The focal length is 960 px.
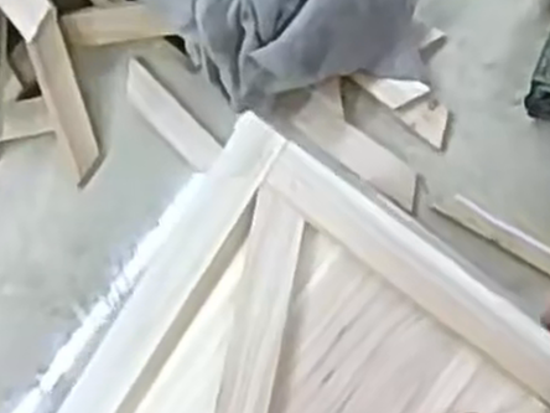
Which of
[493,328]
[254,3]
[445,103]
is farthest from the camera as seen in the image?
[445,103]

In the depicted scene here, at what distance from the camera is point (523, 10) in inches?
26.74

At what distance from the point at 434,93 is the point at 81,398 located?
34.1cm

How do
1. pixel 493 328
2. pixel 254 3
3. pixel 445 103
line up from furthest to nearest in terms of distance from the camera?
1. pixel 445 103
2. pixel 254 3
3. pixel 493 328

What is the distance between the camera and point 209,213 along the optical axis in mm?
500

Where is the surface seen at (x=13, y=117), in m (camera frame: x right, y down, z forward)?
(-0.200, -0.068, 0.780)

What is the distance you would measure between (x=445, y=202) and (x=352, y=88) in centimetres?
11.1

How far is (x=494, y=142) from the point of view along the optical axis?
0.685 m

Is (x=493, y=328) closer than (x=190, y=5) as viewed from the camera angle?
Yes

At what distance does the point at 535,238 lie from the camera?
66.4 centimetres

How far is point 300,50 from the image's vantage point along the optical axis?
657 mm

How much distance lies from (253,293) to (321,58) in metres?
0.242

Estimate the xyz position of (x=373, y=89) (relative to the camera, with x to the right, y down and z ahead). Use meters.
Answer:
(0.072, -0.085, 0.698)

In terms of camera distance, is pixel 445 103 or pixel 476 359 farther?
pixel 445 103

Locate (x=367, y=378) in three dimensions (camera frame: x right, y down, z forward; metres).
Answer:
(0.046, 0.085, 0.470)

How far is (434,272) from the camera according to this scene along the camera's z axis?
0.456 m

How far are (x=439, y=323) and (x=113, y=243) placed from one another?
38.7 centimetres

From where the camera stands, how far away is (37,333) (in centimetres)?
81.0

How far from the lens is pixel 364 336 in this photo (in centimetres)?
47.3

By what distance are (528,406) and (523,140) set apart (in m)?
0.288

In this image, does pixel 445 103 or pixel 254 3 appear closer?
pixel 254 3

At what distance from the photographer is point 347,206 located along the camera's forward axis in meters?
0.472

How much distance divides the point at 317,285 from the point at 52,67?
35.6 centimetres
